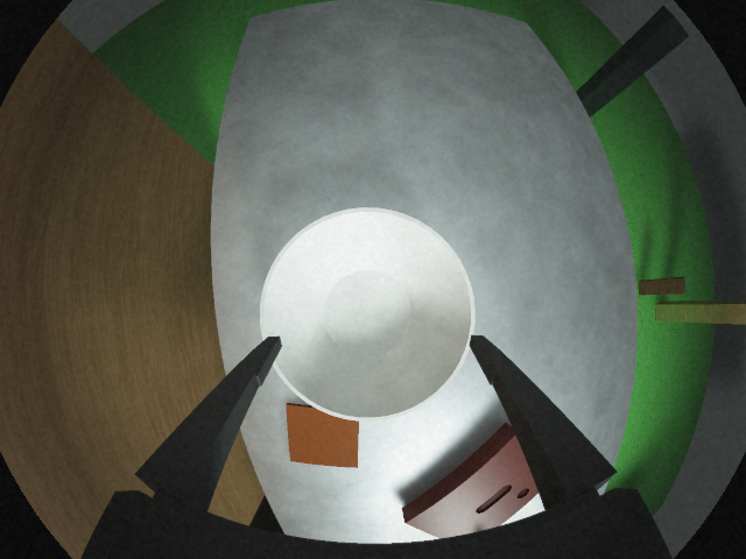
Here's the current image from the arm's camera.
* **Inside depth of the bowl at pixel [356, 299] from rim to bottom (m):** 0.042
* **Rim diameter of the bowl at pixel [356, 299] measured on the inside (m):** 0.161
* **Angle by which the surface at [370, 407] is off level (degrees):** 47
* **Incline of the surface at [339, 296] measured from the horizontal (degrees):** 0
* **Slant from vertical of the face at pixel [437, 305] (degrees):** 44
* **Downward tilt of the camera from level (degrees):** 86
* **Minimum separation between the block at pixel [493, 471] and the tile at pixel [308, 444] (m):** 0.090
